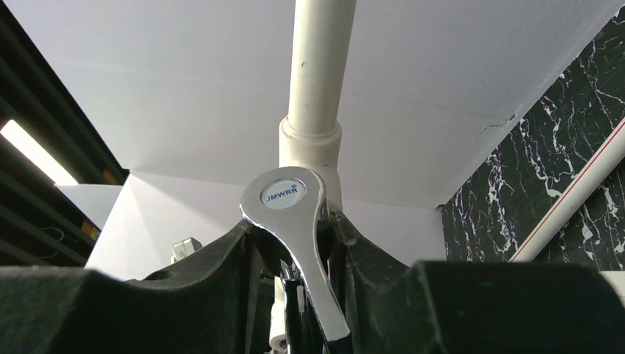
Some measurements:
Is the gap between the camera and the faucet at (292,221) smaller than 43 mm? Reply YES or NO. NO
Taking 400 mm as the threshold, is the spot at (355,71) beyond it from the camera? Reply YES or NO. YES
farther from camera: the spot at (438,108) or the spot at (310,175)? The spot at (438,108), it's more distant.
